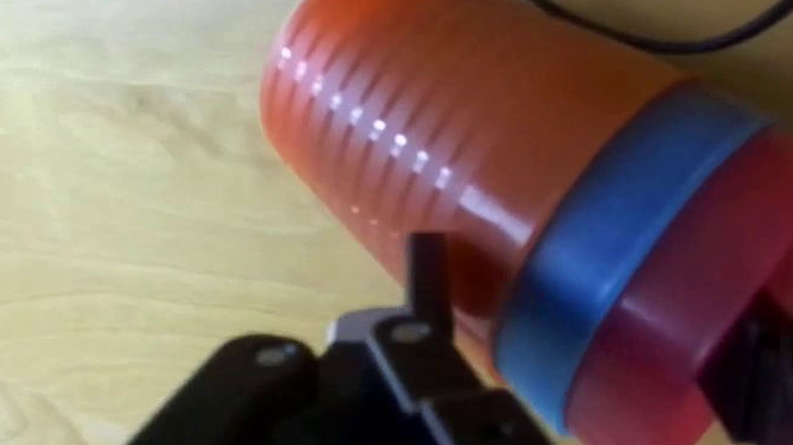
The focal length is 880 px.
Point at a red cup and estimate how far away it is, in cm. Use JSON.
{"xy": [696, 279], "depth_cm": 13.7}
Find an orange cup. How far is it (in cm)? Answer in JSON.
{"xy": [458, 87], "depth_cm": 16.8}
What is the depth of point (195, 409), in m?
0.105
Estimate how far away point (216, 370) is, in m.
0.114
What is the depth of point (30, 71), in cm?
32.9
